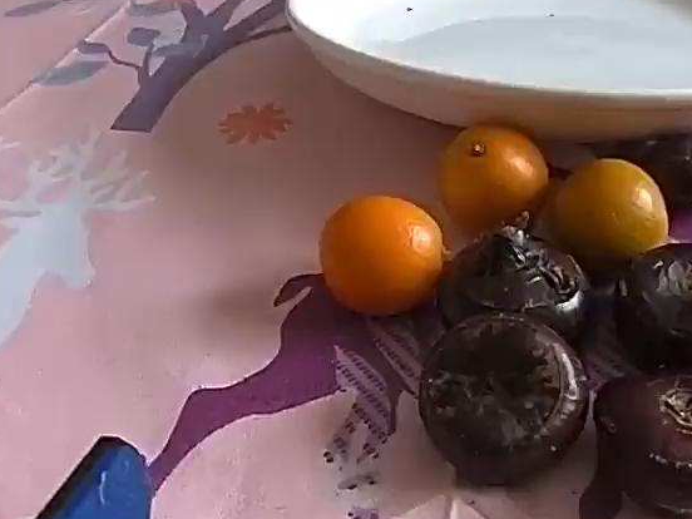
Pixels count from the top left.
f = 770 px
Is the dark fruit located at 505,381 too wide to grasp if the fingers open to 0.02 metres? yes
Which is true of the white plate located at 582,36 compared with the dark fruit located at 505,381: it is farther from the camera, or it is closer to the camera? farther
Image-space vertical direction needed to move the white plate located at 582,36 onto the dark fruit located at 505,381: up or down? down
